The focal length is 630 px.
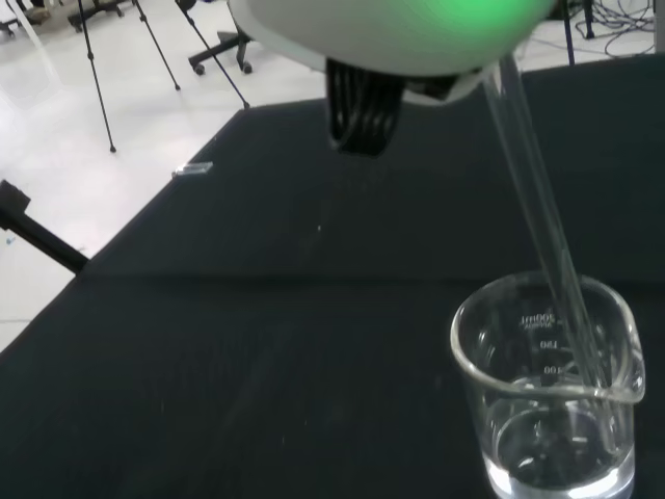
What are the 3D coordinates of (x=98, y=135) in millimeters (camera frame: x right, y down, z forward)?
(-1173, -569, 3158)

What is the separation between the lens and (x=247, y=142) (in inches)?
28.60

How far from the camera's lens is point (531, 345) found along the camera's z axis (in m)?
0.29

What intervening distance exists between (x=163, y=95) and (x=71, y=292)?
3.02 metres

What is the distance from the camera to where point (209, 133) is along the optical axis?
9.115 feet

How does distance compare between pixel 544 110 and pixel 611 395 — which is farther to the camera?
pixel 544 110

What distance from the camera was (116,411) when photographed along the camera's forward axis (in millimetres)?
422

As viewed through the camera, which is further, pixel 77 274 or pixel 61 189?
pixel 61 189

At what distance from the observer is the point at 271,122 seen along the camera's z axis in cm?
75.6

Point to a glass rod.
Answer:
[540, 207]

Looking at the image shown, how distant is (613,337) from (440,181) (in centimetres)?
30.4

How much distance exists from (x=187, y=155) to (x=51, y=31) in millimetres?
3993

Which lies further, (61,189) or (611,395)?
(61,189)

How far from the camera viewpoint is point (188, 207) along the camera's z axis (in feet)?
2.08

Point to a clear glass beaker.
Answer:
[548,388]

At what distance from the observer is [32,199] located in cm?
274.7

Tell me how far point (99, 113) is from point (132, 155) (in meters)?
0.77

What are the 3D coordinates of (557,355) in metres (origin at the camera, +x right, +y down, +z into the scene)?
(0.101, 0.048, 0.292)

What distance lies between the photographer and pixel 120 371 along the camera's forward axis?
45.4 centimetres
